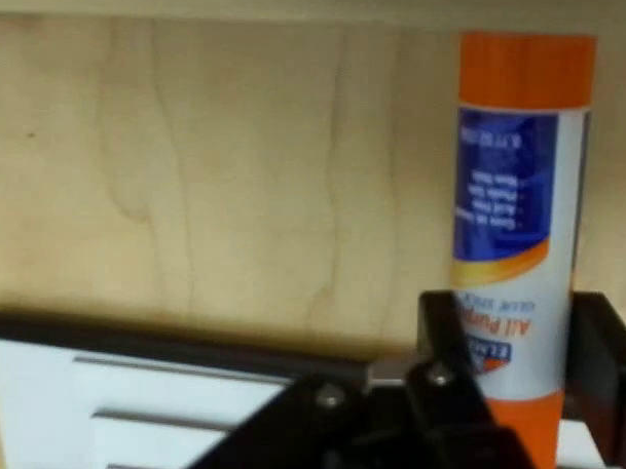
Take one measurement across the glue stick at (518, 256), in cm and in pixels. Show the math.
Physical size ≈ 2.4 cm
Opposite edges: (453, 254), (573, 258)
Size in pixels = √((573 − 453)² + (258 − 254)²) = 120 px
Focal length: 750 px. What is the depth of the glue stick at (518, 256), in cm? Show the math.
Distance from the camera = focal length × physical size ÷ size in pixels = 750 × 2.4 ÷ 120 = 15.0 cm
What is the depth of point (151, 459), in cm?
24.1
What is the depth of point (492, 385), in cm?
15.9
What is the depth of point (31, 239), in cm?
23.0
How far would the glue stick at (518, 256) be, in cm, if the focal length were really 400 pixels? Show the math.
Distance from the camera = focal length × physical size ÷ size in pixels = 400 × 2.4 ÷ 120 = 8.0 cm
